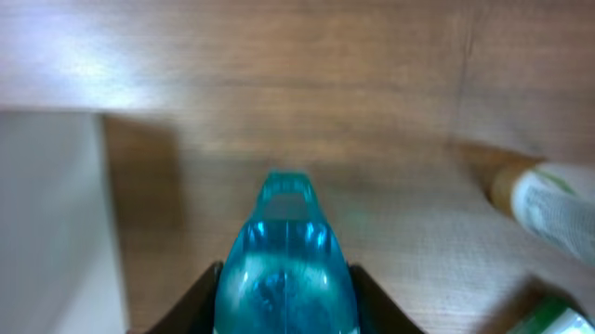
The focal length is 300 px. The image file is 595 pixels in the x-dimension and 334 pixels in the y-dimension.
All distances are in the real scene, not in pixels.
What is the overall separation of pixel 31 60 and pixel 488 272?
37.8 cm

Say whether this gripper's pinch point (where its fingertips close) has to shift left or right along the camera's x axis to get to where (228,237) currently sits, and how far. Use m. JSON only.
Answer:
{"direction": "left", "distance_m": 0.052}

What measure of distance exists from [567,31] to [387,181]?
0.152m

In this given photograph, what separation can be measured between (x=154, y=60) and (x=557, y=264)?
333 millimetres

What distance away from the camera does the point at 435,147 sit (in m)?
0.215

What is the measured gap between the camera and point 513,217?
199 millimetres

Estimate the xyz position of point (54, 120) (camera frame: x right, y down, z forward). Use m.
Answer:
(-0.149, -0.028, 0.185)

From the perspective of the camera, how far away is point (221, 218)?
0.764 ft

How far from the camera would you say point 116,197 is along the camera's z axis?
0.770 feet

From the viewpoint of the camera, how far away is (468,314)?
0.772 ft

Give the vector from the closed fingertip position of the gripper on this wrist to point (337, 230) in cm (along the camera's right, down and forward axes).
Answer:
(3.2, 1.4, 13.5)

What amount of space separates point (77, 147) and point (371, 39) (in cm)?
21.2

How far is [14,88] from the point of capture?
22.4cm

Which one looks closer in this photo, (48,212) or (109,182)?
(48,212)

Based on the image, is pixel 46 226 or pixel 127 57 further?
pixel 127 57

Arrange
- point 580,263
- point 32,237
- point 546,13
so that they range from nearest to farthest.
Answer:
point 32,237
point 546,13
point 580,263

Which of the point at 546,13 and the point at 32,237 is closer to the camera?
the point at 32,237

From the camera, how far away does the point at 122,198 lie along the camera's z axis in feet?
0.770

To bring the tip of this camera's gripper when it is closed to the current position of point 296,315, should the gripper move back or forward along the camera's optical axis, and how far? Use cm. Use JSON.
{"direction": "back", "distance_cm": 2.8}

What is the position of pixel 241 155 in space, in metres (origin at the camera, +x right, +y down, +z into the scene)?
(-0.040, -0.008, 0.224)

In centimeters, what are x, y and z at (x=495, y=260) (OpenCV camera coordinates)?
(15.3, 7.2, 22.6)

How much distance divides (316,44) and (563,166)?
0.640ft

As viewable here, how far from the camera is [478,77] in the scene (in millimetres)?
205

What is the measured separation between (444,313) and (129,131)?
0.281 meters

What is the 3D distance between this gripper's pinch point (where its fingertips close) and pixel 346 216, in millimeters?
138

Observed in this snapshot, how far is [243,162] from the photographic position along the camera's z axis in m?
0.224

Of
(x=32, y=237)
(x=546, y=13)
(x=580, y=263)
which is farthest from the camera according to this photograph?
(x=580, y=263)
